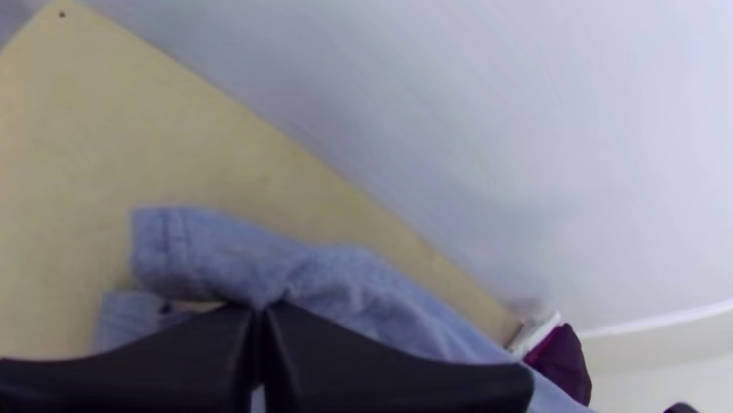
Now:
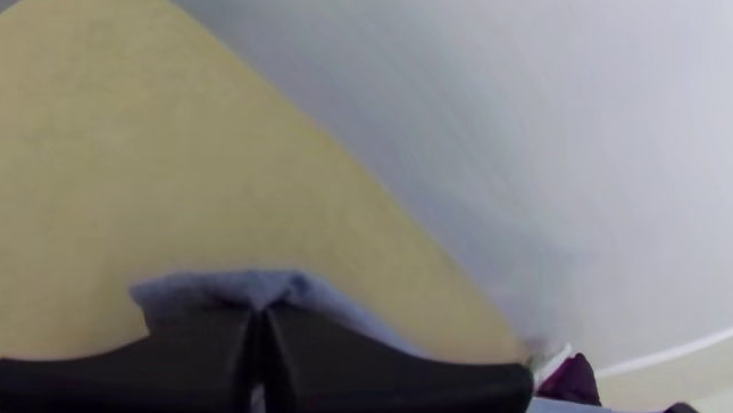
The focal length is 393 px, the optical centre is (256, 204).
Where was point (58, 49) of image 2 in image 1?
[31, 111]
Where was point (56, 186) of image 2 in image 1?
[49, 243]
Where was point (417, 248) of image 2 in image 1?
[391, 238]
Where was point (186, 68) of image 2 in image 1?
[152, 104]
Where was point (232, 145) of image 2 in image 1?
[200, 174]
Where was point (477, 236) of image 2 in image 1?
[459, 215]
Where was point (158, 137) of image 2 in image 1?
[131, 180]
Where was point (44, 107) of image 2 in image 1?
[28, 172]
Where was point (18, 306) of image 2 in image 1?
[35, 345]
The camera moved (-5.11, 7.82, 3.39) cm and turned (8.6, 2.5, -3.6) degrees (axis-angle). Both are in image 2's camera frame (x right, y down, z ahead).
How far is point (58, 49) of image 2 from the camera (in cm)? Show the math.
Match in image 1: (31, 111)
Lens distortion: too large to triangulate
Depth by eye ≈ 28.2 cm
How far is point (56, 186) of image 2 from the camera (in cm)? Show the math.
Match in image 1: (49, 243)
Lens distortion: too large to triangulate
Depth by eye ≈ 25.1 cm
